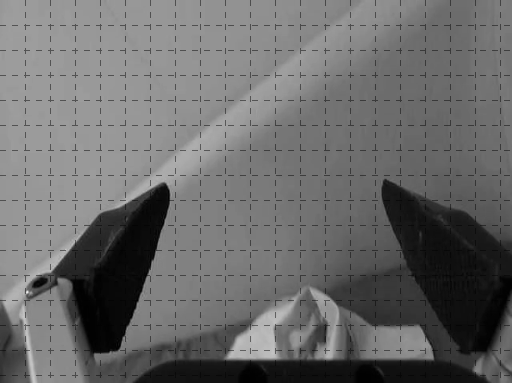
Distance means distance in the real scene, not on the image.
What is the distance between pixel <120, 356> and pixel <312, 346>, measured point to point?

842 millimetres.

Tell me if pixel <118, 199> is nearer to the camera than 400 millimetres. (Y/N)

N.

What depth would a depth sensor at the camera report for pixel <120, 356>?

963 millimetres.

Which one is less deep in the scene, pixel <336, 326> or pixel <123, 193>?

Pixel <336, 326>.

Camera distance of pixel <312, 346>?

429 millimetres.

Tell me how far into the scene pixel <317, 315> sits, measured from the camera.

429 millimetres.

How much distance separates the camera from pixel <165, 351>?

857 millimetres.

